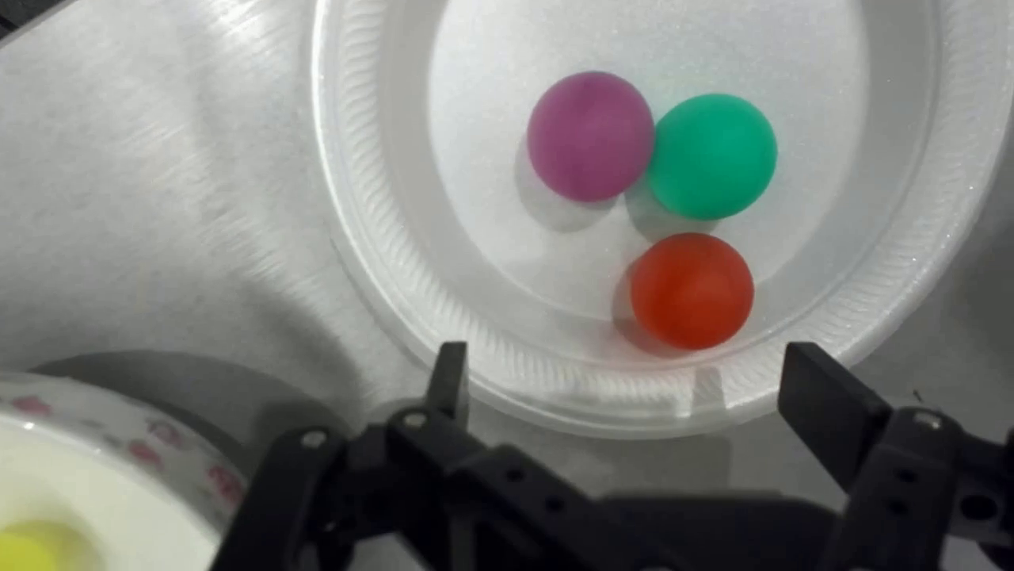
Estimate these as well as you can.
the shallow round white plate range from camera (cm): 19.9
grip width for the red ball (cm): 4.0
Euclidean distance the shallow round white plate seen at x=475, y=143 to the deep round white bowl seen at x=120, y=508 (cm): 18.0
